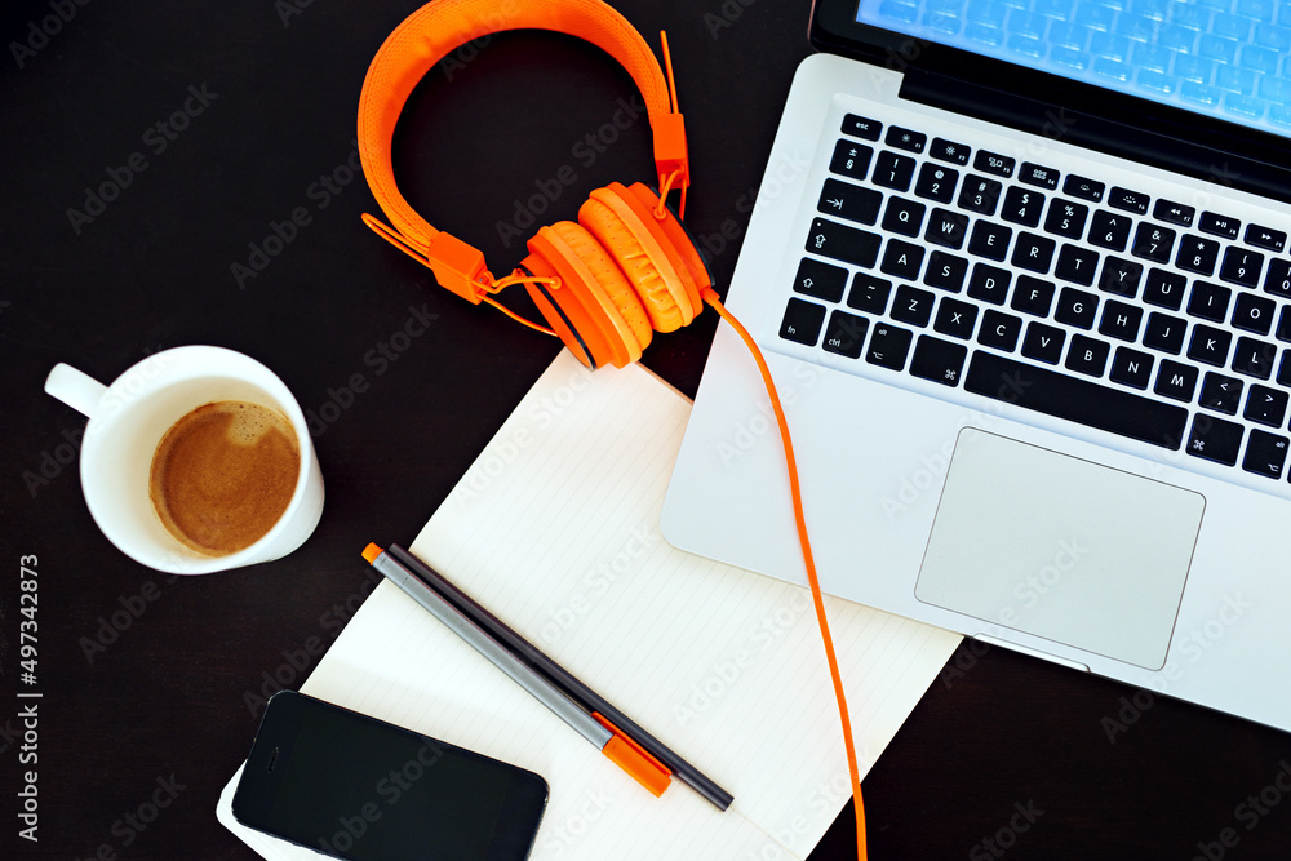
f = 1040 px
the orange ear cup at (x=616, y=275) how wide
6.7 centimetres
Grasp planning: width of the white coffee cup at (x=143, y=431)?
8.5 centimetres
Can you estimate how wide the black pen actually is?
0.7 centimetres
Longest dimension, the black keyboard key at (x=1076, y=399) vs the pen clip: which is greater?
The black keyboard key
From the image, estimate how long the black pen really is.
18.0 centimetres
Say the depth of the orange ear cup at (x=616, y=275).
41.9 centimetres
